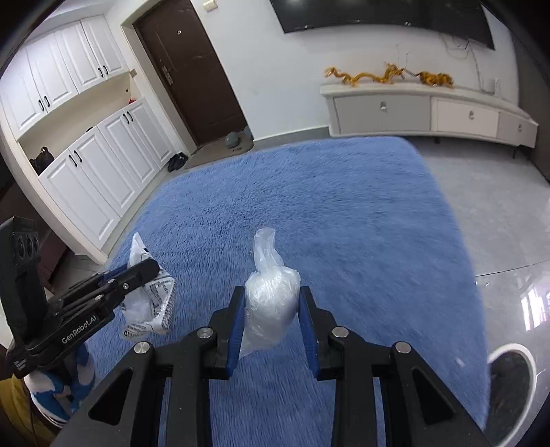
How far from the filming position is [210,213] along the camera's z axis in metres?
0.328

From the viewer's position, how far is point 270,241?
141 mm

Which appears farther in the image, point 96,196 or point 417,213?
point 96,196

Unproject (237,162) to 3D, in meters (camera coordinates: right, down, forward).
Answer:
(-0.070, -0.161, 0.417)

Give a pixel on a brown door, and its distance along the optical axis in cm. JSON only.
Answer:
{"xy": [193, 72], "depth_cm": 156.3}

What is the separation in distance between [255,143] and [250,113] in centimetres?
26.5

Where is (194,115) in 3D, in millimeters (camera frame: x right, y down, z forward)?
(-877, -1415, 1986)

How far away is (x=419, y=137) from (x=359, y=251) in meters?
1.442

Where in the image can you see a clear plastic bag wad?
[270,292]

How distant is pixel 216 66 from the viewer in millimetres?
1496

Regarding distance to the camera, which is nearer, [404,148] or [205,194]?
[404,148]

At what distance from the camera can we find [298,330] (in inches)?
6.59

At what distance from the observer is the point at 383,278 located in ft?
0.556

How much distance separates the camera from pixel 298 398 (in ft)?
0.424

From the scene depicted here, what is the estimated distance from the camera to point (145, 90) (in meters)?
1.513

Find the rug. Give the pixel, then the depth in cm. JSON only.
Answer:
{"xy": [344, 213], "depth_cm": 23.5}

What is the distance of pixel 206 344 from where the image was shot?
70 mm

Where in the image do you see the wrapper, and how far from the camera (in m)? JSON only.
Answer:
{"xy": [151, 292], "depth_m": 0.171}

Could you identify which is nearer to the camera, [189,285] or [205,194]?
[189,285]

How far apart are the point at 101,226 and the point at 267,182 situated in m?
1.722

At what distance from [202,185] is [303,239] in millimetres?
273
